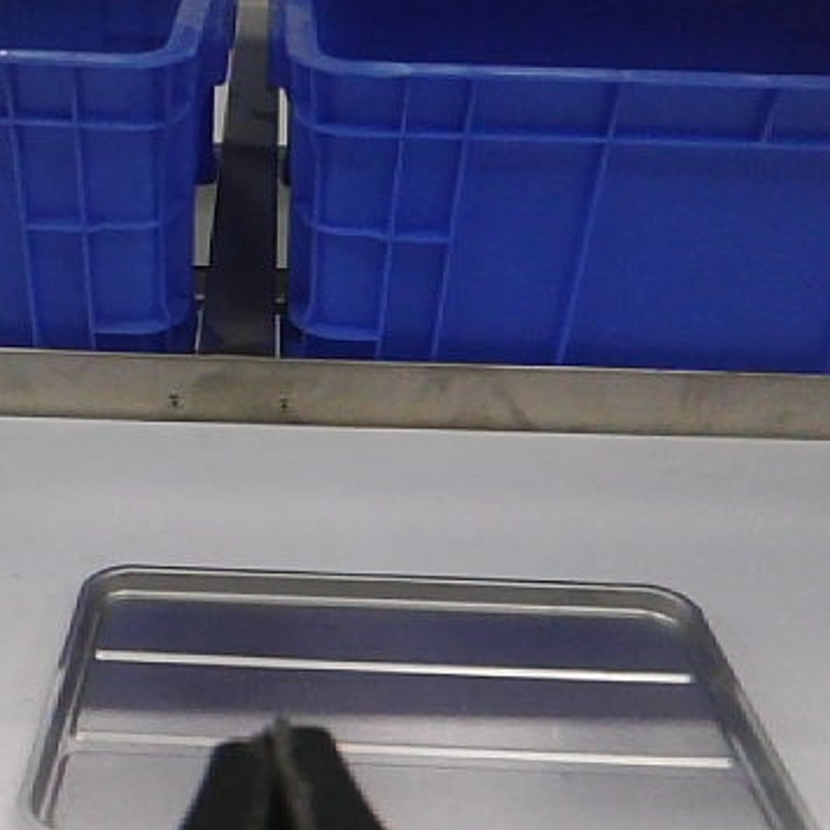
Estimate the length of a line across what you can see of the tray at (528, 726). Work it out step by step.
True size ≈ 23.8 cm
Edge pixels: (51, 706), (766, 736)
Size in pixels = sqrt((766 - 51)^2 + (736 - 706)^2) = 716 px
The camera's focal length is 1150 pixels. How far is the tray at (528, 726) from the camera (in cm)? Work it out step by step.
Depth = focal length * true size / size in pixels = 1150 * 23.8 / 716 = 38.2 cm
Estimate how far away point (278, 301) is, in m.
0.63
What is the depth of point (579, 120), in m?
0.51
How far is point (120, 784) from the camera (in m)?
0.36
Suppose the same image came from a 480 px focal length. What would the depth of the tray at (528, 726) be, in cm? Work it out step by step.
Depth = focal length * true size / size in pixels = 480 * 23.8 / 716 = 16.0 cm
